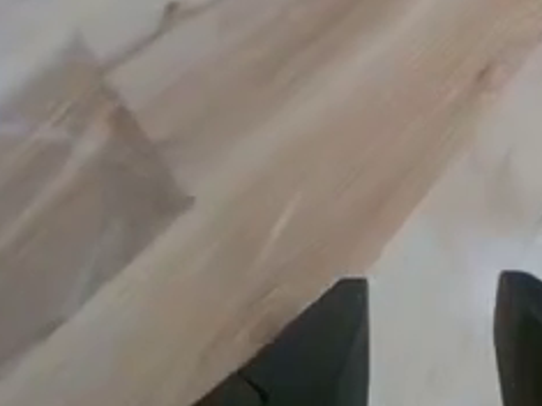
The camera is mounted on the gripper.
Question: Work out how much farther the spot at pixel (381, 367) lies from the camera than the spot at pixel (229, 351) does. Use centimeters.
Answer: 2.8

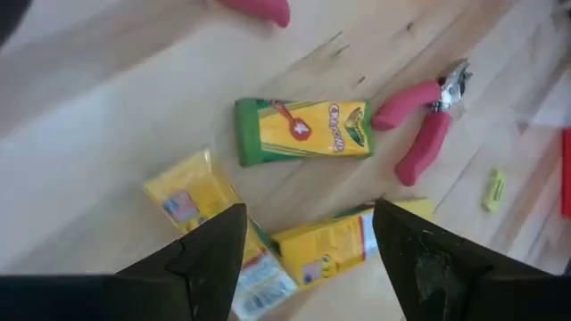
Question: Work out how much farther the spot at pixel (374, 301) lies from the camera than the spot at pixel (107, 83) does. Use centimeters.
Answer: 9.1

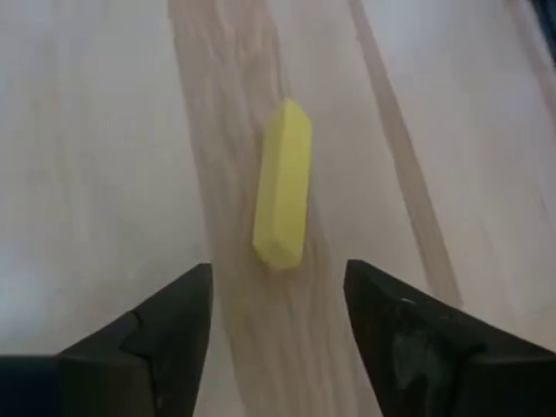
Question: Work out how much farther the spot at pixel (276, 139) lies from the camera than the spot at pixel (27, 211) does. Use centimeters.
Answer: 3.1

